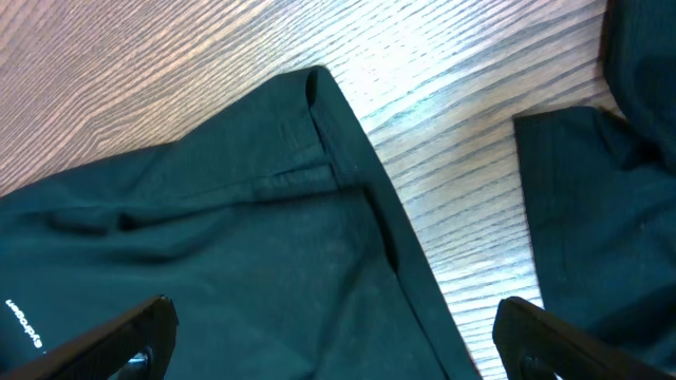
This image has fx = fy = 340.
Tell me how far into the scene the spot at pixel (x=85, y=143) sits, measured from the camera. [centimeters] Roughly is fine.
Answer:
The estimated depth of the spot at pixel (x=85, y=143) from the camera is 29 cm.
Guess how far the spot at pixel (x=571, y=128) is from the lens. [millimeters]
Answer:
Seen from the camera, the spot at pixel (x=571, y=128) lies at a depth of 186 mm.
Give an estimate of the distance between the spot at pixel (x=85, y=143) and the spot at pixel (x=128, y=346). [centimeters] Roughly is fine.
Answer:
From the spot at pixel (x=85, y=143) to the spot at pixel (x=128, y=346) it is 29 cm.
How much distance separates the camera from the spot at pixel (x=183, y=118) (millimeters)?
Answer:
In this image, the depth of the spot at pixel (x=183, y=118) is roughly 258 mm.
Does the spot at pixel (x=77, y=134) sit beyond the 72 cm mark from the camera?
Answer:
no
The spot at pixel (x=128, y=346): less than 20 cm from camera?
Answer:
yes
